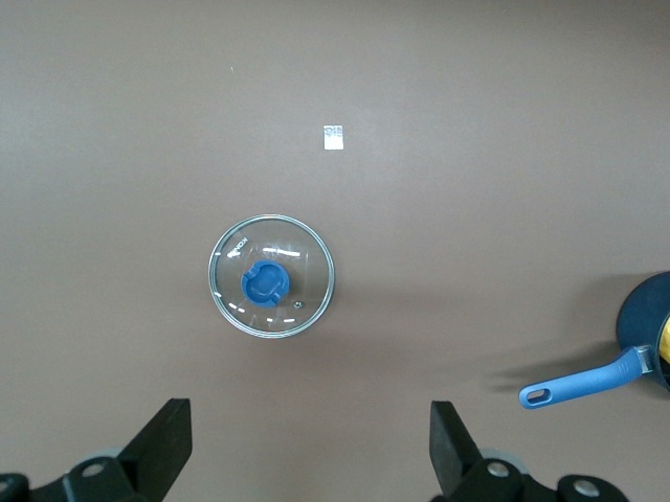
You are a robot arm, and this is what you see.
To get my fingers lined up with the blue knob at pixel x=266, y=282, which way and how far do I move sideways (centimeters)? Reply in plain English. -> 8.1 centimetres to the left.
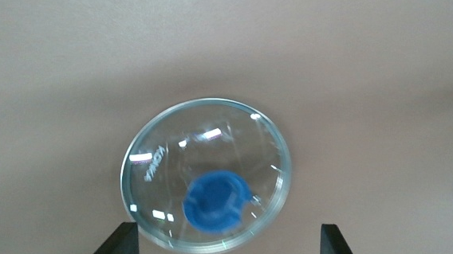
To get my fingers lined up with the lid at pixel x=192, y=209, which way and how far do I move sideways (centimeters)? Reply in plain English. -> 4.0 centimetres to the left.
